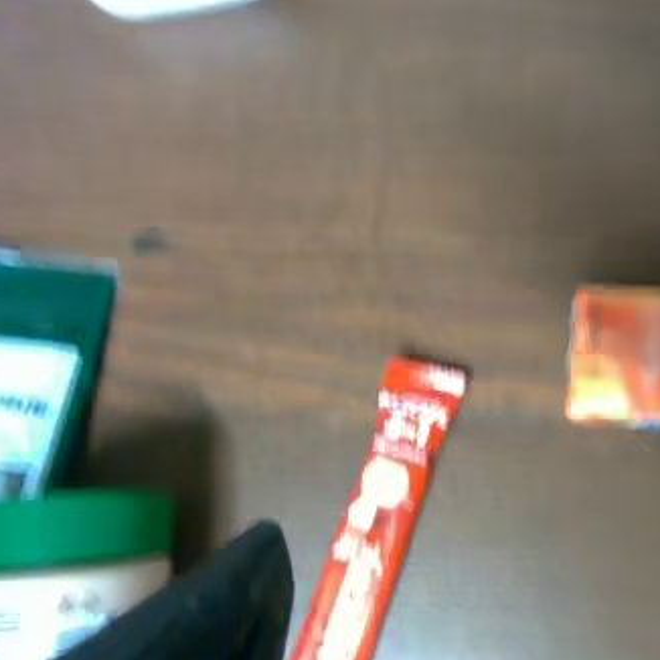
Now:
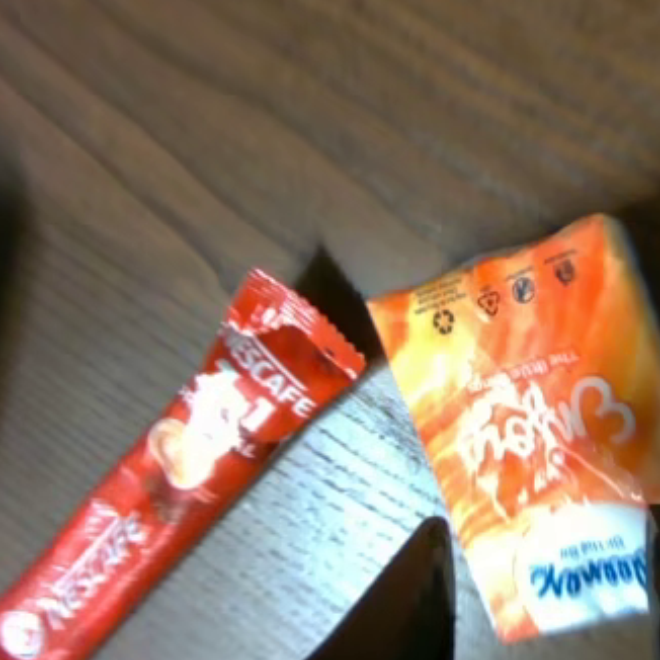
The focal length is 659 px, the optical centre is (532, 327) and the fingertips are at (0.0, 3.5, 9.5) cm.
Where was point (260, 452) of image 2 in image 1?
[429, 461]
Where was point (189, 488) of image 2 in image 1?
[397, 503]
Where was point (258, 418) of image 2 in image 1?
[422, 438]
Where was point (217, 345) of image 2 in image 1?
[382, 410]
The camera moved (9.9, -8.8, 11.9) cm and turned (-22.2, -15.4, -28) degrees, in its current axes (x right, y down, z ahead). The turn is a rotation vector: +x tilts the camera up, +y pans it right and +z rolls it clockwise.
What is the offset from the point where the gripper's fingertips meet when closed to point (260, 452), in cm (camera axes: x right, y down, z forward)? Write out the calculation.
Match in image 1: (429, 461)
Lens distortion: small
Without the rotation = (429, 461) rotated by (22.2, 15.4, 28) degrees = (614, 190)
Parallax in x = 614 - 260 = 354 px
Pixels from centre = 614 - 532 = 82 px
Depth = (focal length * move right - pixels from centre * move ahead) / parallax = (659 * 9.9 - 82 * 11.9) / 354 = (6524.1 - 975.8) / 354 = 5548.3 / 354 = 15.7 cm
Right of the camera = (x - centre x) * depth / focal length = (260 - 532) * 15.7 / 659 = -6.5 cm
Down from the camera = (y - centre y) * depth / focal length = (452 - 327) * 15.7 / 659 = 3.0 cm
Offset = (right, down, depth) - fingertips = (-6.5, 3.0, 15.7) - (0.0, 3.5, 9.5) = (-6.5, -0.5, 6.2) cm
Between the fingers? no
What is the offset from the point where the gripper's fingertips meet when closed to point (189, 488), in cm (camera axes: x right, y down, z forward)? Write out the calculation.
Match in image 1: (397, 503)
Lens distortion: small
Without the rotation = (397, 503) rotated by (22.2, 15.4, 28) degrees = (569, 212)
Parallax in x = 569 - 189 = 380 px
Pixels from centre = 569 - 532 = 37 px
Depth = (focal length * move right - pixels from centre * move ahead) / parallax = (659 * 9.9 - 37 * 11.9) / 380 = (6524.1 - 440.3) / 380 = 6083.8 / 380 = 16.0 cm
Right of the camera = (x - centre x) * depth / focal length = (189 - 532) * 16.0 / 659 = -8.3 cm
Down from the camera = (y - centre y) * depth / focal length = (488 - 327) * 16.0 / 659 = 3.9 cm
Offset = (right, down, depth) - fingertips = (-8.3, 3.9, 16.0) - (0.0, 3.5, 9.5) = (-8.3, 0.4, 6.5) cm
Between the fingers? no
